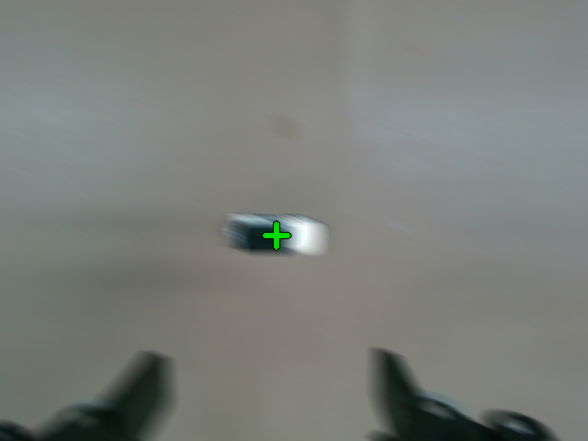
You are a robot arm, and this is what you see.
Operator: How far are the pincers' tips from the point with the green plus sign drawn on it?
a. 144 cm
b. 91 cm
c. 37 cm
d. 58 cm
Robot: c
